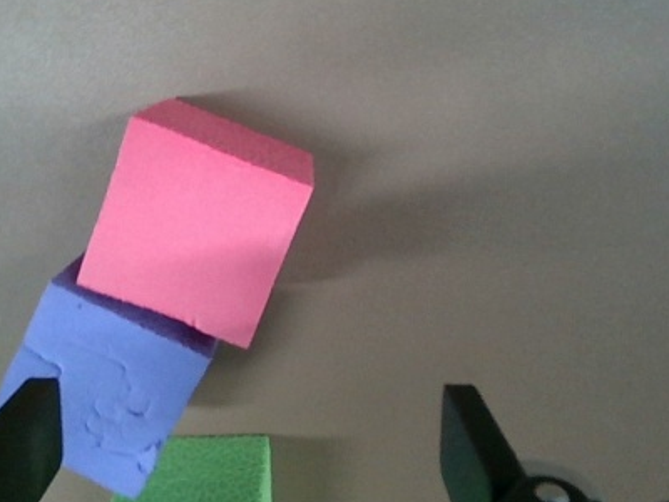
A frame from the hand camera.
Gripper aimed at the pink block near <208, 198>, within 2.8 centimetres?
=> No.
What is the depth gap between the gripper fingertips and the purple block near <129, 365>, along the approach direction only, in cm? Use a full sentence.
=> The forward offset of the purple block near <129, 365> from the gripper's fingertips along the approach axis is 5.1 centimetres.
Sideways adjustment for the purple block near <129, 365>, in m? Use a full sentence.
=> I need to move sideways to line up with the purple block near <129, 365>, and the move is 0.044 metres to the left.
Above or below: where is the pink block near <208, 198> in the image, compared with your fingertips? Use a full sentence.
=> The pink block near <208, 198> appears above the fingertips in the image.
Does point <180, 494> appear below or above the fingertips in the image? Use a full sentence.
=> Point <180, 494> appears below the fingertips in the image.
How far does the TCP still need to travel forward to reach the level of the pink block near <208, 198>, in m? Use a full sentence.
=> The forward distance from the fingertips along the tool axis to the pink block near <208, 198> is 0.043 metres.
